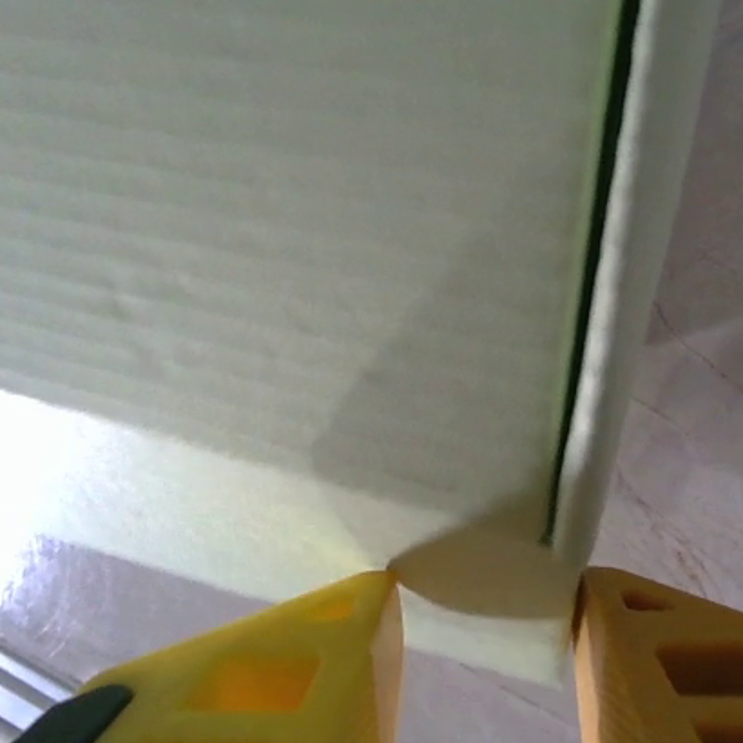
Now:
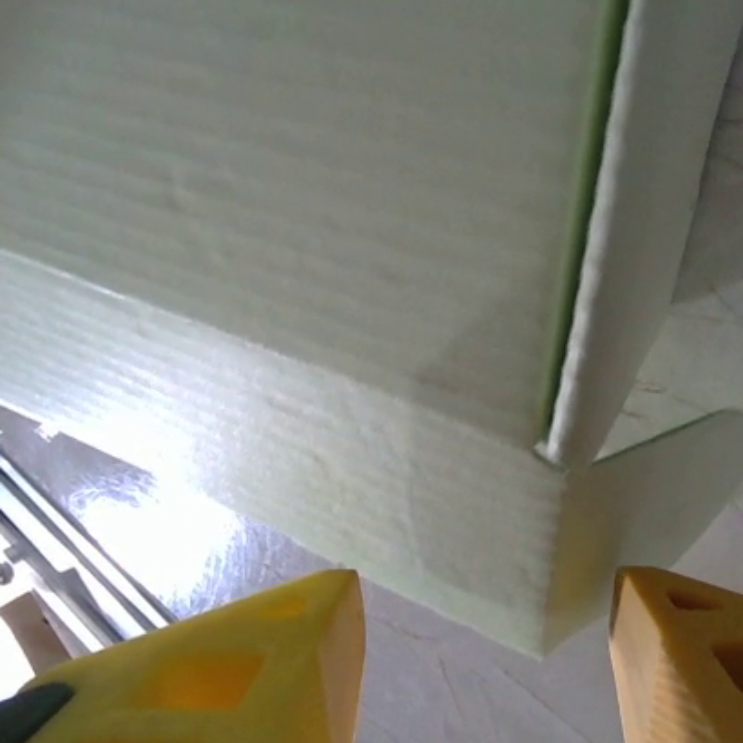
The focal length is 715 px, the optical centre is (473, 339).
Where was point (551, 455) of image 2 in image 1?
moved
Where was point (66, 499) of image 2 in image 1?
out of view
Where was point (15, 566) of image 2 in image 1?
out of view
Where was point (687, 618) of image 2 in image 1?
on the gripper
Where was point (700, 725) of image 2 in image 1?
on the gripper
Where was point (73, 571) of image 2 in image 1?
out of view
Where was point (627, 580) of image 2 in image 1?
on the gripper
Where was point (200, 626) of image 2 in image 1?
on the gripper
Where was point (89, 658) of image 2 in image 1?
on the gripper
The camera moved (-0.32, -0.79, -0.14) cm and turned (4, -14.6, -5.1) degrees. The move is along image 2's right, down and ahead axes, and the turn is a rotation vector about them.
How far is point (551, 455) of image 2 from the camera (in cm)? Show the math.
Match in image 1: it moved, so can't triangulate
Depth by eye ~ 7.1 cm
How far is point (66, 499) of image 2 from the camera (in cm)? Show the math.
Match in image 1: out of view, so can't triangulate
Depth by eye ~ 26.1 cm
